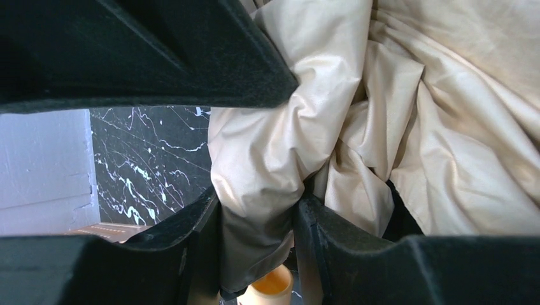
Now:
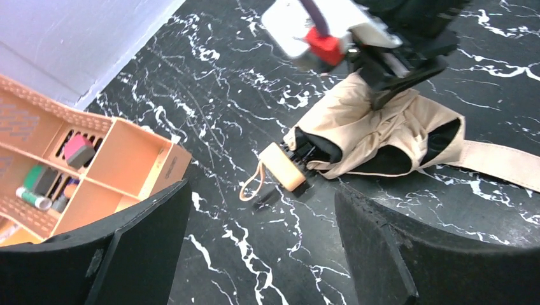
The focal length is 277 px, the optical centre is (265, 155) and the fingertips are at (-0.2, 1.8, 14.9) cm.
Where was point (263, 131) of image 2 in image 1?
[203, 168]
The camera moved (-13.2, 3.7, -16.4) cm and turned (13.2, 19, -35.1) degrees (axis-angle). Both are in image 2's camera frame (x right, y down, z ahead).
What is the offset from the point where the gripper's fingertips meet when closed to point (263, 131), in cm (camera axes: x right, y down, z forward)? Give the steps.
In image 1: (203, 168)
Lens distortion: small
Corrected for the turn = (203, 168) rotated by (-13.2, -19, 35.1) degrees = (81, 161)
Disparity in x = 81 − 263 = -182 px
Pixels from centre = 81 − 265 = -184 px
Depth = (focal length × move right − pixels from centre × move ahead) ÷ disparity = (277 × (-13.2) − (-184) × (-16.4)) ÷ (-182) = (-3656.4 − 3017.6) ÷ (-182) = -6674 ÷ (-182) = 36.7 cm
Right of the camera = (x − centre x) × depth ÷ focal length = (263 − 265) × 36.7 ÷ 277 = -0.3 cm
Down from the camera = (y − centre y) × depth ÷ focal length = (131 − 155) × 36.7 ÷ 277 = -3.2 cm
Offset = (right, down, depth) − fingertips = (-0.3, -3.2, 36.7) − (-0.2, 1.8, 14.9) = (-0.1, -5.0, 21.8) cm
If I closed now, would that point be between the fingertips? no
